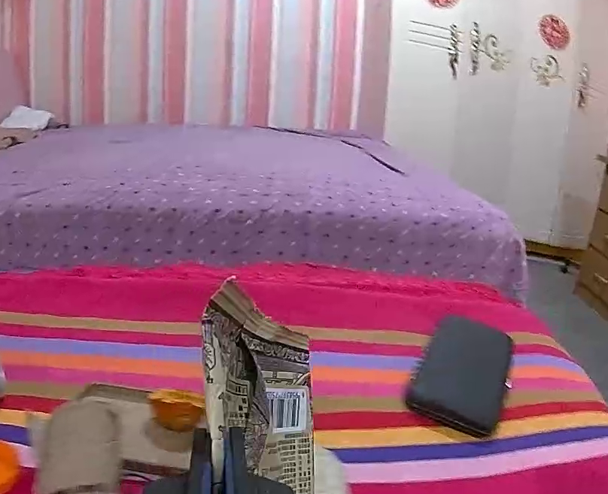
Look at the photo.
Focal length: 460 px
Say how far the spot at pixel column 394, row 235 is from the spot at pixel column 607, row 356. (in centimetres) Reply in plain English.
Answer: The spot at pixel column 394, row 235 and the spot at pixel column 607, row 356 sit about 125cm from each other.
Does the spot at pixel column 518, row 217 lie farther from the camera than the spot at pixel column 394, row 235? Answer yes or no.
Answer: yes
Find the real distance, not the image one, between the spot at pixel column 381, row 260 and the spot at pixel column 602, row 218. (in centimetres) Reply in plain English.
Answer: The Euclidean distance from the spot at pixel column 381, row 260 to the spot at pixel column 602, row 218 measures 169cm.
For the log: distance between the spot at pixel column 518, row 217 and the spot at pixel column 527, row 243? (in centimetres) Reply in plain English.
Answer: The spot at pixel column 518, row 217 and the spot at pixel column 527, row 243 sit about 18cm from each other.
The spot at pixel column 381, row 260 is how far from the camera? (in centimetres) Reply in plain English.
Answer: The spot at pixel column 381, row 260 sits 109cm from the camera.
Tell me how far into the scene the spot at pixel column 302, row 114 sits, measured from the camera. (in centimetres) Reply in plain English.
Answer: In this image, the depth of the spot at pixel column 302, row 114 is roughly 294cm.
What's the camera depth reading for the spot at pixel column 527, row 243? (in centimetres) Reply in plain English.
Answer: The depth of the spot at pixel column 527, row 243 is 268cm.
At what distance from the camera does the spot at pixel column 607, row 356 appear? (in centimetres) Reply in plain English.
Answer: The distance between the lens and the spot at pixel column 607, row 356 is 159cm.
